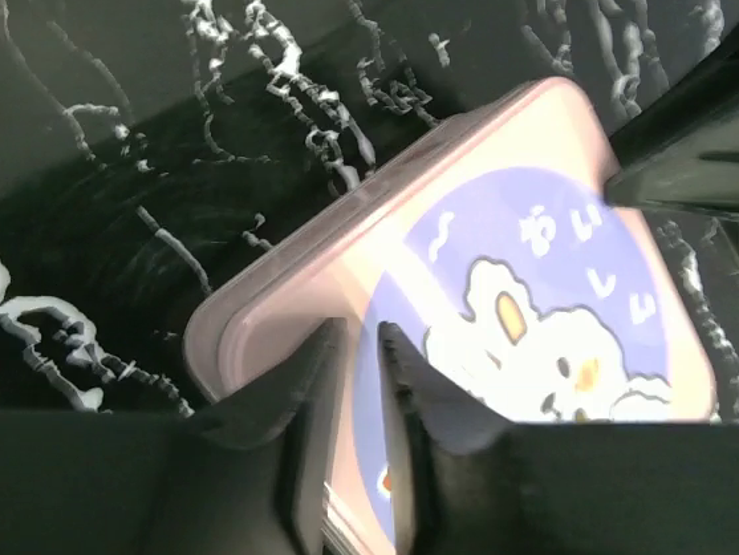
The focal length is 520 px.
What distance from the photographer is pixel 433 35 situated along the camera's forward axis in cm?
24.7

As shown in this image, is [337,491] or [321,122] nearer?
[337,491]

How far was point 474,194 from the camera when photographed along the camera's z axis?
184 mm

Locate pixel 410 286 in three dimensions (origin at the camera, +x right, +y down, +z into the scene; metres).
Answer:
(0.013, 0.003, 0.169)

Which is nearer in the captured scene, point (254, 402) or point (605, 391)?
point (254, 402)

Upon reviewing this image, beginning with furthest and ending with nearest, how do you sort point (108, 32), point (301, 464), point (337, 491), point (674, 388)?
point (674, 388) > point (108, 32) > point (337, 491) > point (301, 464)

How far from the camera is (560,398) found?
0.659 feet

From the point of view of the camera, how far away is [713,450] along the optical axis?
0.108 ft

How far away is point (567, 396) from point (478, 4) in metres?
0.196

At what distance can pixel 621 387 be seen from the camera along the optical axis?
0.219 meters

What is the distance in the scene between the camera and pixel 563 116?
205mm

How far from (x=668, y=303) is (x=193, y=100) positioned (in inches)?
8.67

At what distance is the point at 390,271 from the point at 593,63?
0.229 meters

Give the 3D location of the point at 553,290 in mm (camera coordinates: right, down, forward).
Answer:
(71, 5, 201)

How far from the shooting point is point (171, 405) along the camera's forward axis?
18.7 centimetres

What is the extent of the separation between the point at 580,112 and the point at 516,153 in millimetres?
40

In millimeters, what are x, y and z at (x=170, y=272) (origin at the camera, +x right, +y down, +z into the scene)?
(-72, -2, 187)

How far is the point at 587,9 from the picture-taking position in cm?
30.5

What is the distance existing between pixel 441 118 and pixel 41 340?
0.191 m

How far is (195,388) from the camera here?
7.52 inches

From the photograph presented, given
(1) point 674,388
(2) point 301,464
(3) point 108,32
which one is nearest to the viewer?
(2) point 301,464

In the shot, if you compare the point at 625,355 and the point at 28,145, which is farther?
the point at 625,355

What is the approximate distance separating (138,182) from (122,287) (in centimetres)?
3.8
